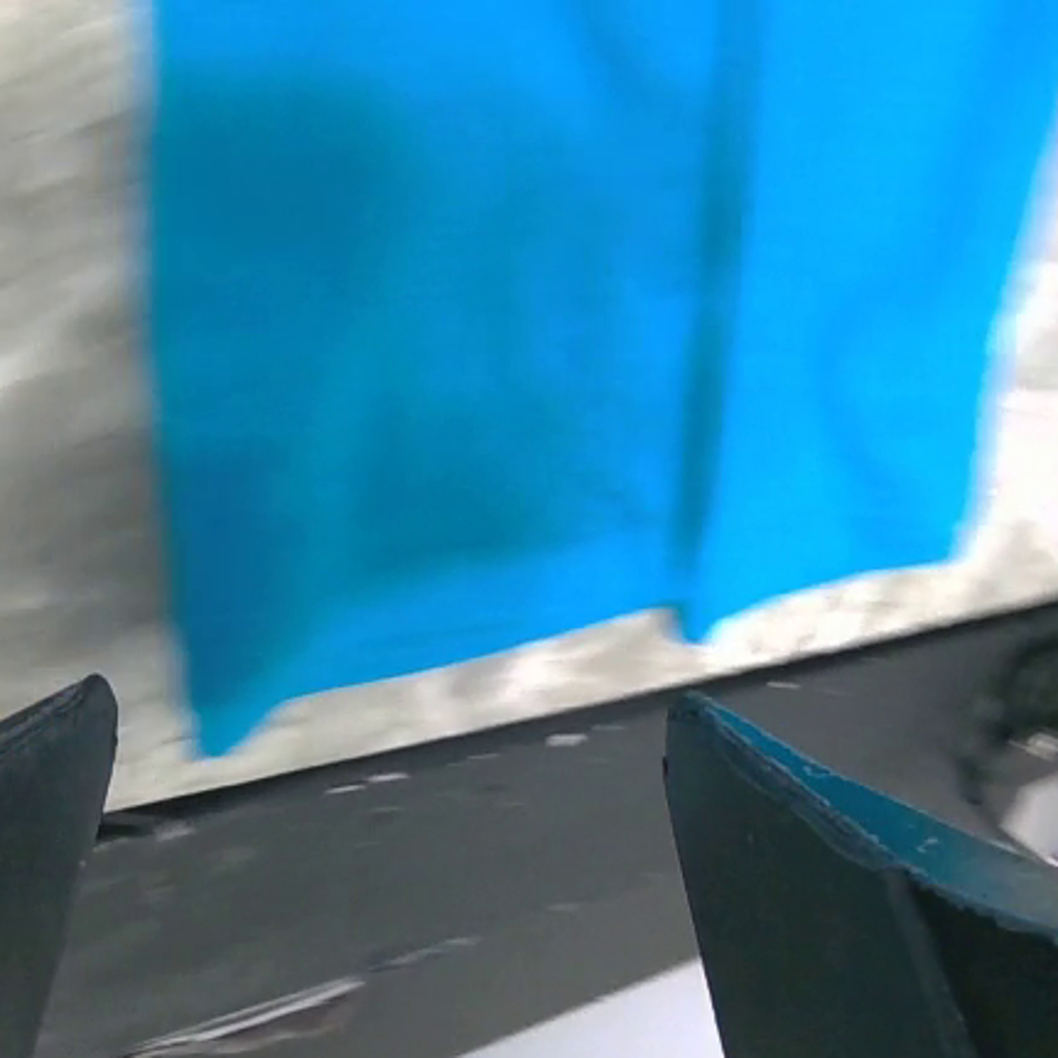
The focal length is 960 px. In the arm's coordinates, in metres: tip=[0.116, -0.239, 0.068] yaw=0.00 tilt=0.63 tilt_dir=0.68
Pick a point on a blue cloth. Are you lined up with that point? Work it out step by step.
Blue cloth: pixel (570, 312)
Going straight down, the gripper lands at: (261, 570)
Offset right in the picture ~ 0.068 m
Offset up in the picture ~ 0.044 m
Picture right, in the arm's axes = (cos(yaw), sin(yaw)) = (cos(0.00), sin(0.00)) = (1.000, 0.000)
Picture up, in the arm's axes = (-sin(yaw), cos(yaw)) = (0.000, 1.000)
Move = offset right * picture right + offset up * picture up = 0.068 * (1.000, 0.000) + 0.044 * (0.000, 1.000) = (0.068, 0.044) m
New position = tip + move = (0.116, -0.239) + (0.068, 0.044) = (0.184, -0.195) m
Length of the move = sqrt(0.068**2 + 0.044**2) = 0.081 m
Lined up (within 0.02 m)? 0.081 >= 0.02, so no
